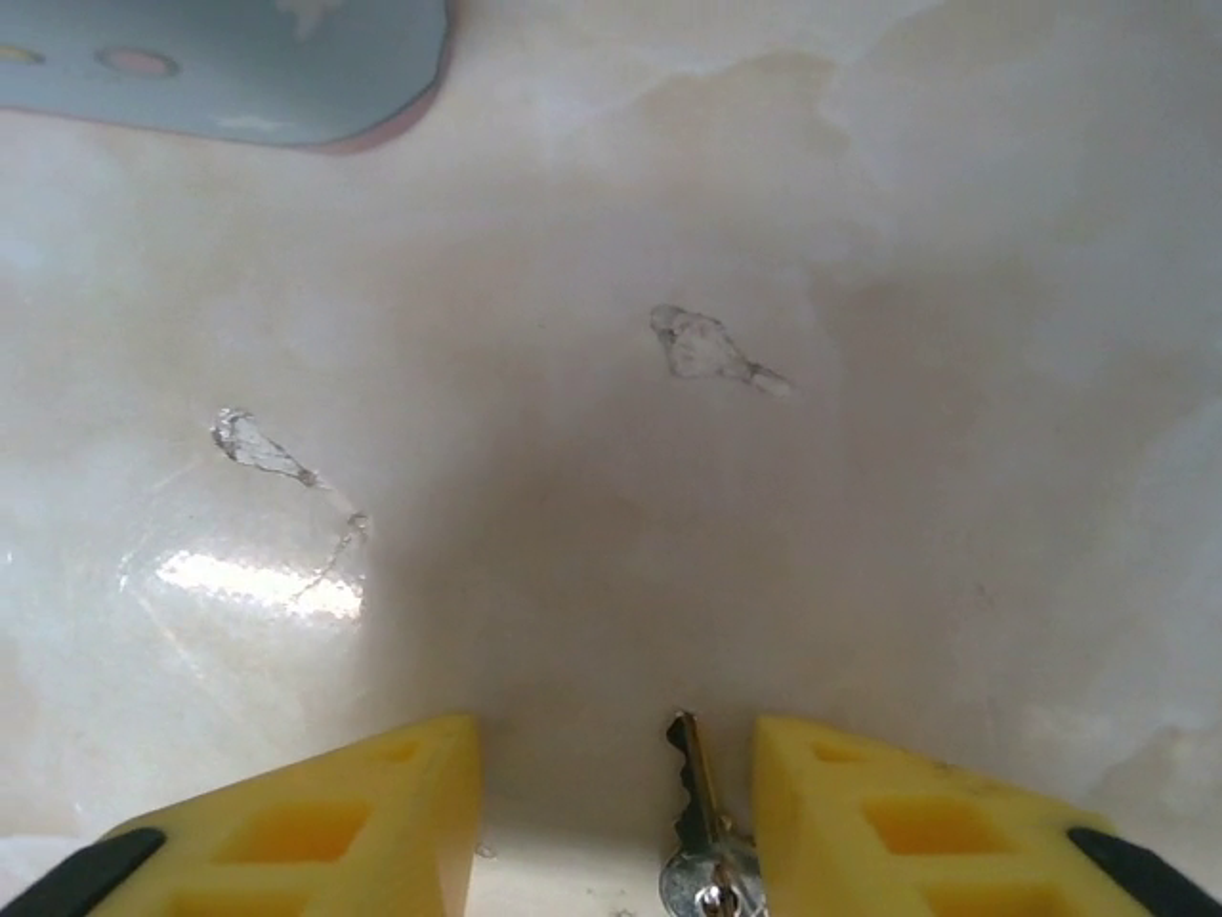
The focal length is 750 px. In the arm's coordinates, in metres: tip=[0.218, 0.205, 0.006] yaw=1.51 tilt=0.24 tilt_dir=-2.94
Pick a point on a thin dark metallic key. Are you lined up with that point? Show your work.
Thin dark metallic key: at (694, 788)
Where the gripper would land: (616, 748)
Error right in the image ≈ 0.009 m
Error up in the image ≈ -0.004 m
Image right, in the arm's axes = (cos(yaw), sin(yaw)) = (cos(1.51), sin(1.51)) = (0.061, 0.998)
Image up, in the arm's axes = (-sin(yaw), cos(yaw)) = (-0.998, 0.061)
Move = error right × image right + error up × image up = 0.009 × (0.061, 0.998) + (-0.004) × (-0.998, 0.061) = (0.005, 0.009) m
Goal = tip + move = (0.218, 0.205) + (0.005, 0.009) = (0.223, 0.214) m
Length of the move = √(0.005² + 0.009²) = 0.010 m
Lined up (within 0.02 m)? 0.010 < 0.02, so yes
